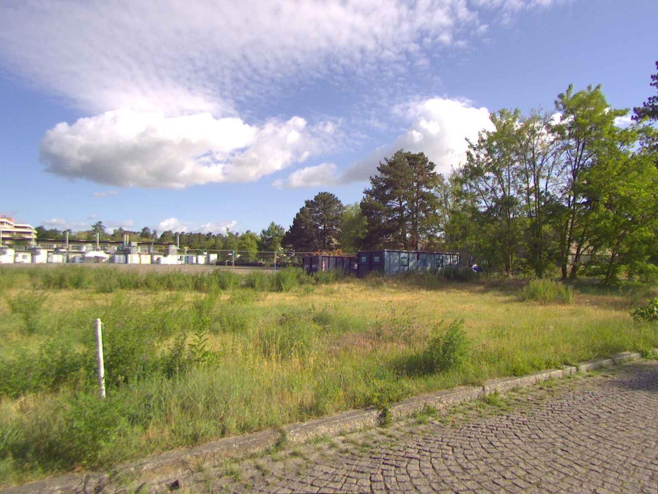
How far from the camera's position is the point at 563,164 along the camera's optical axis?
22791 mm

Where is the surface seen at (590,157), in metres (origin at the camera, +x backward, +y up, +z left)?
(-19.52, 4.12, -12.52)

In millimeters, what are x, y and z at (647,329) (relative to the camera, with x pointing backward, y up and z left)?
(-8089, -1566, -6327)

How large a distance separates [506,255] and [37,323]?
24140 millimetres

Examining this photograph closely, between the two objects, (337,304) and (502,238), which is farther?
(502,238)

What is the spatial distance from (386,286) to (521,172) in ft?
47.8

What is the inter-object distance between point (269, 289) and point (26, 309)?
28.3ft

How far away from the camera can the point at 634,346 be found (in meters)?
7.17

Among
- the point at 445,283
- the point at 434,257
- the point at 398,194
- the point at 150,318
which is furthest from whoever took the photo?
the point at 398,194

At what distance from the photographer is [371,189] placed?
211 feet

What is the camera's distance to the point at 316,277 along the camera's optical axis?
1866 cm

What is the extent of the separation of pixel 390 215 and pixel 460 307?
51376mm

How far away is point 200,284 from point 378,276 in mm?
8874

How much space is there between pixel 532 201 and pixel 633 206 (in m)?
5.49

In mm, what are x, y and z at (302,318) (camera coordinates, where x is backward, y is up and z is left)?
(-9470, -1618, 625)

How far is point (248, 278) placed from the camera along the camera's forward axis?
56.1ft

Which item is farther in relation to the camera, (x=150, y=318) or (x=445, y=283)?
(x=445, y=283)

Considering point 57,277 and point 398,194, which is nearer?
point 57,277

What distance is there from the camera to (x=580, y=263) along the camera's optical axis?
2053 cm

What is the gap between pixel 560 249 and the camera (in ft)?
73.5

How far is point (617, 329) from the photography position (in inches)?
311

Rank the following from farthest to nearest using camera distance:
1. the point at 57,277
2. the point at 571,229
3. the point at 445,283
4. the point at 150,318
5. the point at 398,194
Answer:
the point at 398,194 → the point at 571,229 → the point at 445,283 → the point at 57,277 → the point at 150,318

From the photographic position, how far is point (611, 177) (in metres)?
20.4
